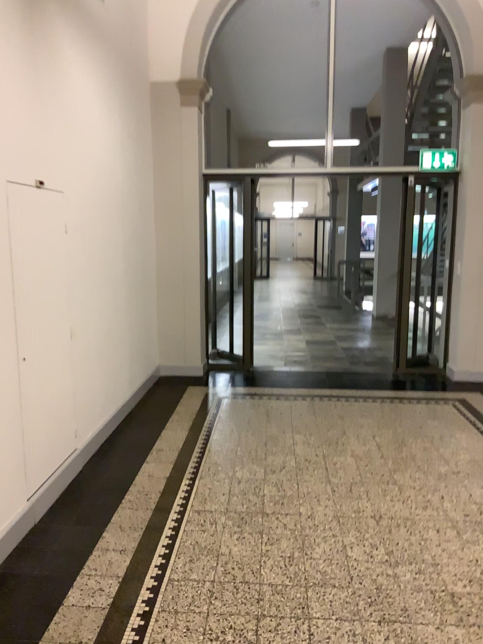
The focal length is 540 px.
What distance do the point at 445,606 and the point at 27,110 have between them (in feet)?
9.72

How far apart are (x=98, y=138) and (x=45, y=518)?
2555mm

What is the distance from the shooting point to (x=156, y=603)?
2.17 m

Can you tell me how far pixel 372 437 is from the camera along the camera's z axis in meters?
3.87

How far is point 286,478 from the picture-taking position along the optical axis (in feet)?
10.7

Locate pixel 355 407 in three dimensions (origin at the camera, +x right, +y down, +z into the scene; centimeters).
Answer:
(96, 78, 452)

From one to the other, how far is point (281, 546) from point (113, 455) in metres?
1.49

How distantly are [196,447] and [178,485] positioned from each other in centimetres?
55

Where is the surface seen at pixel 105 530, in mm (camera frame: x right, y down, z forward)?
(-671, 1075, 2678)

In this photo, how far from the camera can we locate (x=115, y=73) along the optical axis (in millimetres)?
4297

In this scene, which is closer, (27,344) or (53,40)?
(27,344)

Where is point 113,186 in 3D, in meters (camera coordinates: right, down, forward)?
(-1.01, -1.02, 4.25)

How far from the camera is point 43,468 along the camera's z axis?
2.96m

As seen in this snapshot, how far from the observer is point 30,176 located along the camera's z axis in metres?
2.76

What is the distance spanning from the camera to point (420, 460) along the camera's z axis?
3480 mm

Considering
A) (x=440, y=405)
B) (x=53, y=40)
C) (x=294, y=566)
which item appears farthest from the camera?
(x=440, y=405)

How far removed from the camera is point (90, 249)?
3.66 metres

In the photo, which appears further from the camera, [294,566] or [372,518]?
[372,518]

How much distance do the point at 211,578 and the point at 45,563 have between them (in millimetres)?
758

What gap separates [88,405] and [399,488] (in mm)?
2063

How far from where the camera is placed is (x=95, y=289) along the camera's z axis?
12.3ft

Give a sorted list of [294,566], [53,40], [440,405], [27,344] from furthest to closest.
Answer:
1. [440,405]
2. [53,40]
3. [27,344]
4. [294,566]

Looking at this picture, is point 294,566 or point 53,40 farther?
point 53,40
